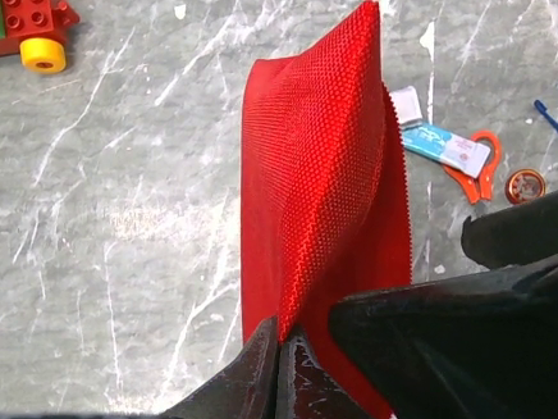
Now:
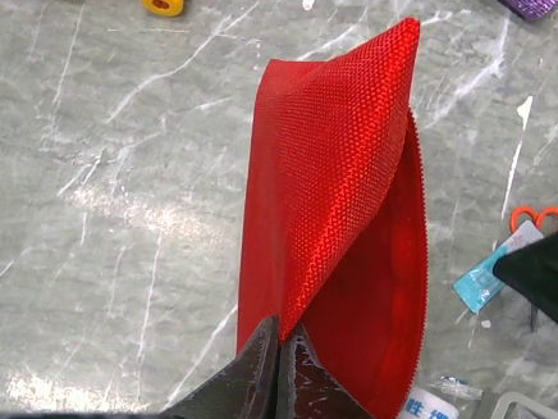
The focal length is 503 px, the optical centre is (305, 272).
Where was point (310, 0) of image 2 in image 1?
[181, 8]
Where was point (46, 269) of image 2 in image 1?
[22, 328]
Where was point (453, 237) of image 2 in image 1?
hidden
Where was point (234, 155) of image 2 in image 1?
[151, 180]
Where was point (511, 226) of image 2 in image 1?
[442, 163]
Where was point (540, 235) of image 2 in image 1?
[476, 164]
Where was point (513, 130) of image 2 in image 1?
[421, 64]
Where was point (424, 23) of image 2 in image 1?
out of view
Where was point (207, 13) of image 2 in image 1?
[92, 56]
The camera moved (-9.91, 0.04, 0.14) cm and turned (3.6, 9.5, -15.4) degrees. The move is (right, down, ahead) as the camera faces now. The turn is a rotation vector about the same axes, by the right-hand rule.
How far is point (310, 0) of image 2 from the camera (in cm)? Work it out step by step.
Same point in image 1: (181, 8)
Lens distortion: small
Corrected for the turn = (181, 8) rotated by (-3.6, -9.5, 15.4) degrees = (168, 2)
Disparity in x = 168 − 310 = -142 px
Pixels from centre = 168 − 305 = -137 px
Depth = (focal length × move right − pixels from centre × move ahead) / disparity = (503 × (-9.91) − (-137) × 0.14) / (-142) = (-4984.73 − (-19.18)) / (-142) = -4965.55 / (-142) = 35.0 cm
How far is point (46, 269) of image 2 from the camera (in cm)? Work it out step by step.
Same point in image 1: (22, 328)
Lens distortion: small
Corrected for the turn = (22, 328) rotated by (-3.6, -9.5, 15.4) degrees = (-111, 269)
Disparity in x = -111 − 46 = -157 px
Pixels from centre = -111 − 305 = -416 px
Depth = (focal length × move right − pixels from centre × move ahead) / disparity = (503 × (-9.91) − (-416) × 0.14) / (-157) = (-4984.73 − (-58.24)) / (-157) = -4926.49 / (-157) = 31.4 cm
